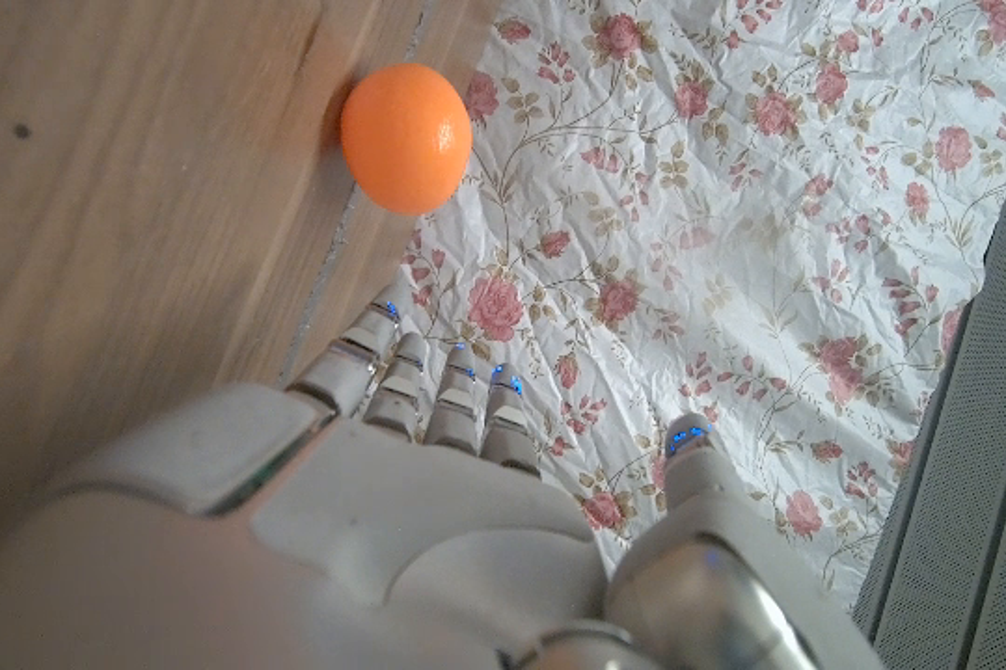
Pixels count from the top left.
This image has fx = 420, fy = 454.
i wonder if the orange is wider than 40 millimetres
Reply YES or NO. YES
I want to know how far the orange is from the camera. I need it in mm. 218
